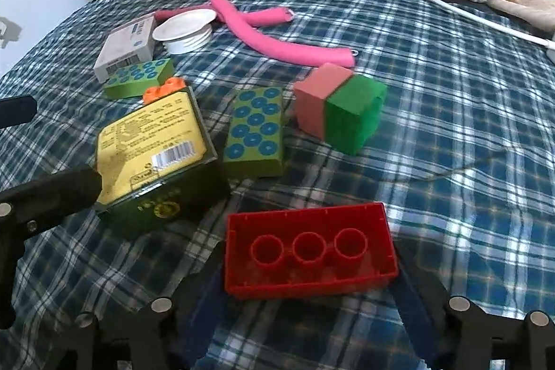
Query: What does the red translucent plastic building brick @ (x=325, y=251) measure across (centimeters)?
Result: About 3.3cm, judging by the image.
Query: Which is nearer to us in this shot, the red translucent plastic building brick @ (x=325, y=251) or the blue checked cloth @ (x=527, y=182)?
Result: That's the red translucent plastic building brick.
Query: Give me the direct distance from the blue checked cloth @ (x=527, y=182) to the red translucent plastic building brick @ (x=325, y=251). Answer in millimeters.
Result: The distance is about 137mm.
